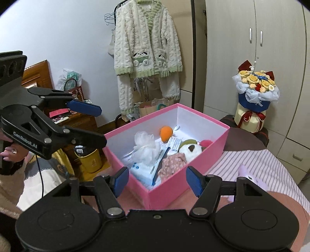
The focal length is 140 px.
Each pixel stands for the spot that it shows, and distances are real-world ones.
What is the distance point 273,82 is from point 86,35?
158.9 cm

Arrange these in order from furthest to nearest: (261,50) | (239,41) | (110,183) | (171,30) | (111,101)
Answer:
(111,101)
(171,30)
(239,41)
(261,50)
(110,183)

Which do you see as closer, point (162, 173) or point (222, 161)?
point (162, 173)

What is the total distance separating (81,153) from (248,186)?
1229 millimetres

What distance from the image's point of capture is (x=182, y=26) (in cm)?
93.5

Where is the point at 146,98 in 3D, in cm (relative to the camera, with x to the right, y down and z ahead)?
(-12.5, -44.9, 164.4)

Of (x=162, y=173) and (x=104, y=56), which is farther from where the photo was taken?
(x=104, y=56)

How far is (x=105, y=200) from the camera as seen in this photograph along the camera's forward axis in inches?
2.46

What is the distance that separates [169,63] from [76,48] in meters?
0.947

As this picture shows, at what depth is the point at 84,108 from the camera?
0.200 meters

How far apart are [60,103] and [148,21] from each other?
1033mm

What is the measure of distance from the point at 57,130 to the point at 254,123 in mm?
857

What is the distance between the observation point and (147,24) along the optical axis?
81.1 cm

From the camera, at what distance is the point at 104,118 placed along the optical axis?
5.478 ft

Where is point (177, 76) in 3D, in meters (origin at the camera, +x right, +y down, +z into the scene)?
(0.184, -0.548, 1.224)

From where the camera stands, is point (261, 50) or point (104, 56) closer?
point (261, 50)

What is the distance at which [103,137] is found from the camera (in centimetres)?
15.9

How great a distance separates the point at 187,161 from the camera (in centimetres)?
35.1

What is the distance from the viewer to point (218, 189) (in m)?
0.076

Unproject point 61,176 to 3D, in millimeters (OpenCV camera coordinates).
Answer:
(-614, 257, 757)

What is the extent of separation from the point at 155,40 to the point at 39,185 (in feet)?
4.056

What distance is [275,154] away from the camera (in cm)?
81.6

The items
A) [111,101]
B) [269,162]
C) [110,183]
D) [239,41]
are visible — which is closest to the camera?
[110,183]
